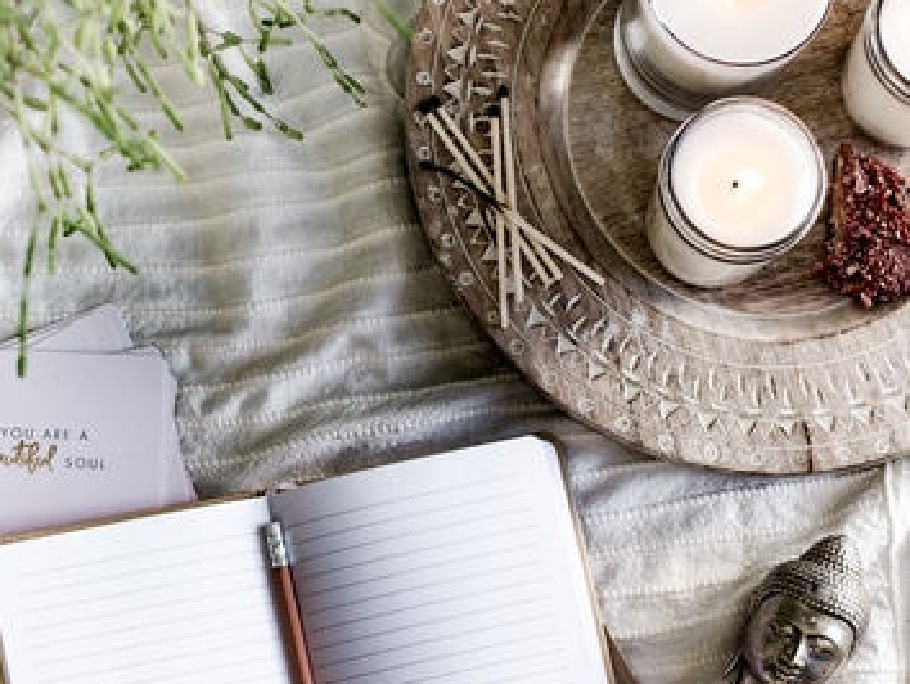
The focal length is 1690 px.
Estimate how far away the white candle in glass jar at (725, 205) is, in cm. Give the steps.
Edges: (736, 97), (736, 284)
Actual size ≈ 10.5 cm
Size in pixels = 284 - 97 = 187 px
Distance from the camera = focal length × actual size / size in pixels = 1690 × 10.5 / 187 = 94.9 cm
